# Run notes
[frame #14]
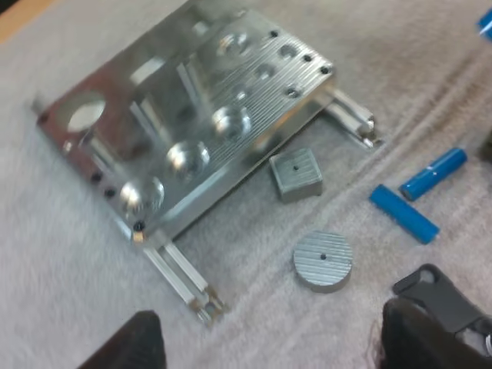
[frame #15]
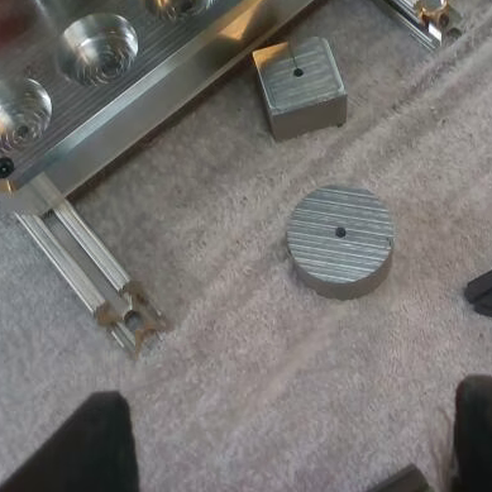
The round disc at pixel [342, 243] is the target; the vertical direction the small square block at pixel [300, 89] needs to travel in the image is down.
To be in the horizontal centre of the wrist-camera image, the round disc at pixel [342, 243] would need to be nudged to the left.
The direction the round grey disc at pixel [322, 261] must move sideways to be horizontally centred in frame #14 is left.
